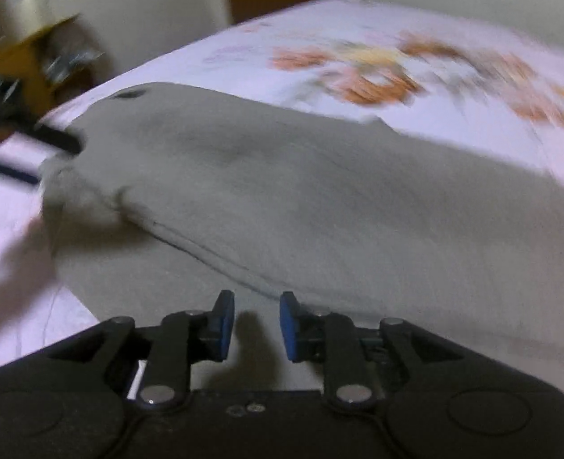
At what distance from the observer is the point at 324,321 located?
9.9 cm

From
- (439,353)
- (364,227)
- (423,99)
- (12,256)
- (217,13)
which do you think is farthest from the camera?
(217,13)

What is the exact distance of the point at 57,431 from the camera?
0.126 ft

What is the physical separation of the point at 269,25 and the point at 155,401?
2.844 feet

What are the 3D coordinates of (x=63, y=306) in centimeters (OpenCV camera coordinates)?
(-16.4, 6.0, 20.7)

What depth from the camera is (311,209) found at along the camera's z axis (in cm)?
19.7

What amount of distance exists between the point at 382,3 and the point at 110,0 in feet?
5.985

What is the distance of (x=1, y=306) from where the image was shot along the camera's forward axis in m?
0.211

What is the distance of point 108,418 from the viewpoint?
0.045m

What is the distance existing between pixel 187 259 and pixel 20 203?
0.294m

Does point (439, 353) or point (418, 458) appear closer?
point (418, 458)

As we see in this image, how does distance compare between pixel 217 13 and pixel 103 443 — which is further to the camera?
pixel 217 13

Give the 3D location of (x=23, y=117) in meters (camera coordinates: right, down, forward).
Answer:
(-0.140, -0.061, 0.132)

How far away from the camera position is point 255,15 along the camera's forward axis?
2.127 meters

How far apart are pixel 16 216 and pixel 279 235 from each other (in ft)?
1.074

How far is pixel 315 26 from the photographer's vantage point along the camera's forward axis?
2.266 feet

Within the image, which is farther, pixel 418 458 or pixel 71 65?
pixel 71 65

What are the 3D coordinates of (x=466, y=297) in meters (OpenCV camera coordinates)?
(0.096, 0.035, 0.151)

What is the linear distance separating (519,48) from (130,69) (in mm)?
2376

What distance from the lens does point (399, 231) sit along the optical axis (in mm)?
181

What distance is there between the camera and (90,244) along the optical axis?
21.7cm

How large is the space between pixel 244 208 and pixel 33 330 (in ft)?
0.626

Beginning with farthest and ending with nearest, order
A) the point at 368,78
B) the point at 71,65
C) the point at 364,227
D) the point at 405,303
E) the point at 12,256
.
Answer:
the point at 71,65, the point at 368,78, the point at 12,256, the point at 364,227, the point at 405,303
